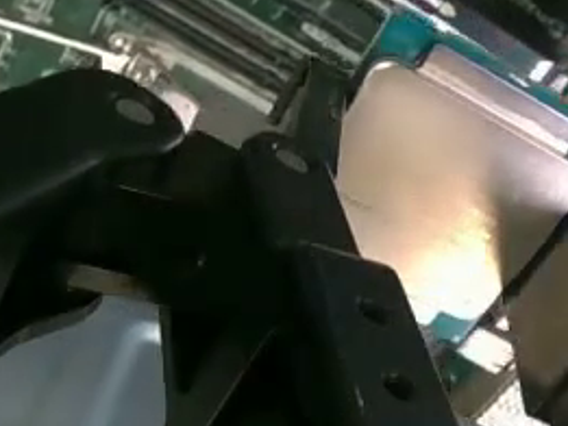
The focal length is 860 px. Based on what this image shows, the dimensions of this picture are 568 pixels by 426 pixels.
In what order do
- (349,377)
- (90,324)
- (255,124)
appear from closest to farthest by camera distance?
(349,377), (255,124), (90,324)

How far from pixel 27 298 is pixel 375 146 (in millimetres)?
61

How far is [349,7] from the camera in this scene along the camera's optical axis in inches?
12.93

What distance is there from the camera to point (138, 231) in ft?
0.339

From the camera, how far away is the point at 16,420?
34.8 centimetres

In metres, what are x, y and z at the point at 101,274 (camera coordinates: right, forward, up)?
(-0.021, 0.104, -0.007)

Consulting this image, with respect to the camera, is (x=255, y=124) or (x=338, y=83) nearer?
(x=338, y=83)

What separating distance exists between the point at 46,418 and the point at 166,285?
0.270m

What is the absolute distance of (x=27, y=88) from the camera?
0.339 feet

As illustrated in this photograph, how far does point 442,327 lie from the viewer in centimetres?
15.7

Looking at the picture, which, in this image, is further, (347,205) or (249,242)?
(347,205)

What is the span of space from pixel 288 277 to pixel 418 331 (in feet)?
0.047

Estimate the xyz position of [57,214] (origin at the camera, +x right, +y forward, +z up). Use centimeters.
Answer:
(-2.4, 9.6, 0.0)

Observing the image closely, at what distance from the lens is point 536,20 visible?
0.321 metres

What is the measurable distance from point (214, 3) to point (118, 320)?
161 mm

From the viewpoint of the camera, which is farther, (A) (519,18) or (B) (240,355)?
(A) (519,18)

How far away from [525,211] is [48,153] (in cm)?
8.1

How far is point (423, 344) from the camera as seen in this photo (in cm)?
8.5

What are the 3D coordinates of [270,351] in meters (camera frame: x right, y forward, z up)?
(-0.001, 0.088, -0.014)

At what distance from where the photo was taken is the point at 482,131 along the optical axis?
135 millimetres

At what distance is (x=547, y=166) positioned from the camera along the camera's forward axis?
13.7 cm

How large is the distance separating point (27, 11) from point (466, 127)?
10.05 inches

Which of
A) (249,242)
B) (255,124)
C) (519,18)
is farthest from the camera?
(255,124)
